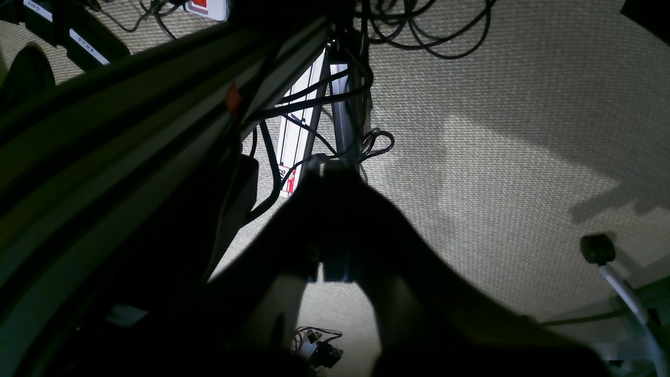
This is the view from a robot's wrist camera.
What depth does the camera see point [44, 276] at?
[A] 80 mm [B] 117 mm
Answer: B
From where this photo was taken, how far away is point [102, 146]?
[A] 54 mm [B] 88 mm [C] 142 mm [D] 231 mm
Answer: C
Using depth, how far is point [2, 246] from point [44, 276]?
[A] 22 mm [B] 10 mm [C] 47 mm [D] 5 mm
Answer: A
